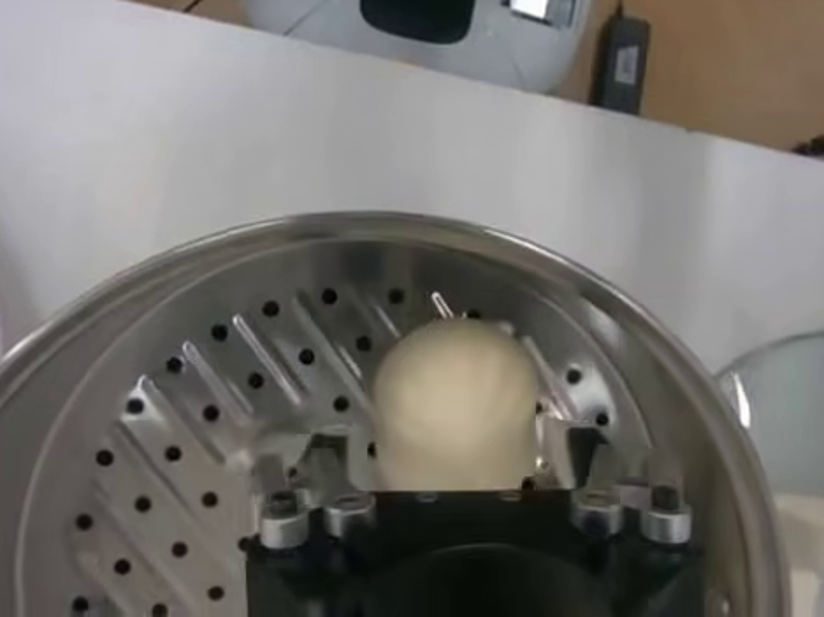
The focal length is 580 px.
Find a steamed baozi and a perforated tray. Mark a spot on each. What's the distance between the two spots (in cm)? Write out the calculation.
Steamed baozi: pixel (457, 401), depth ≈ 20.8 cm
Perforated tray: pixel (197, 428), depth ≈ 24.0 cm
Offset across the image ≈ 10.7 cm
Depth offset = 24.0 - 20.8 = 3.2 cm
Distance = sqrt(offset across the image^2 + depth offset^2) = sqrt(10.7^2 + 3.2^2) = 11.2 cm
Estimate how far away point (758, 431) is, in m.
0.432
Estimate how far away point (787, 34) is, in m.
1.228
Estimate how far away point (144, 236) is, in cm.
37.1
